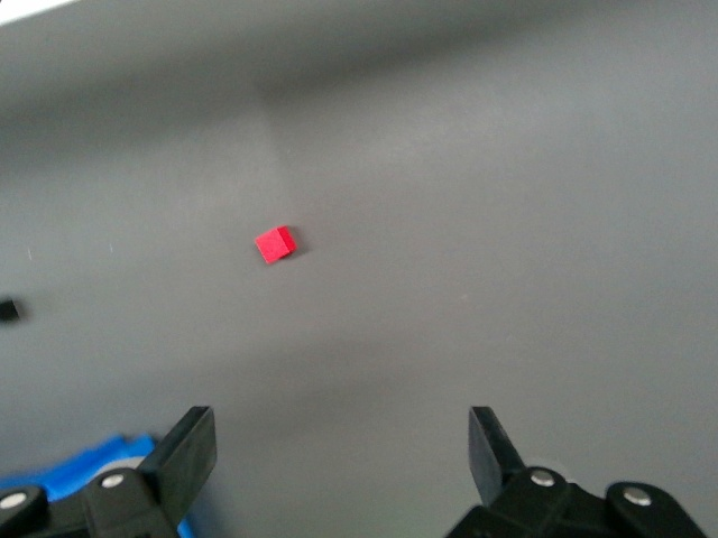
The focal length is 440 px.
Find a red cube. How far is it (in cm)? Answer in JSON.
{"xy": [275, 242], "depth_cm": 57.5}
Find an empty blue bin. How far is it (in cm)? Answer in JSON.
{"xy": [79, 472], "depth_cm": 59.7}
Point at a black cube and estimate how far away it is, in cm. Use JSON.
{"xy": [7, 311], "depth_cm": 63.7}
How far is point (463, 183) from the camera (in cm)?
57.6
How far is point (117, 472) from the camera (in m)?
0.112
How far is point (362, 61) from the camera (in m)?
0.560
